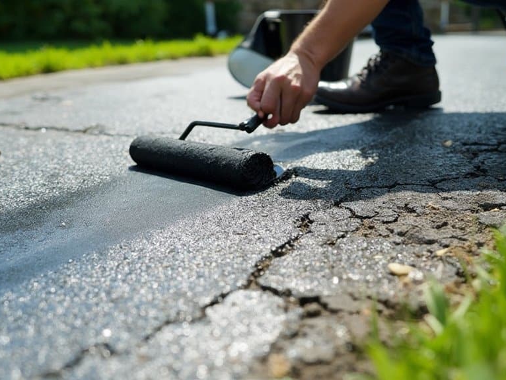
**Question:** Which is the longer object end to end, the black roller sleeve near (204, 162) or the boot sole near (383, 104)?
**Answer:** boot sole

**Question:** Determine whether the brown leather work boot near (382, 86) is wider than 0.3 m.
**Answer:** no

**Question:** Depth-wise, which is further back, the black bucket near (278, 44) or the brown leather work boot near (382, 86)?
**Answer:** black bucket

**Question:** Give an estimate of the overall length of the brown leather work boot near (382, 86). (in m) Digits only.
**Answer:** 0.26

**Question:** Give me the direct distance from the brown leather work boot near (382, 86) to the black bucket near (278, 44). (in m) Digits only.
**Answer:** 0.38

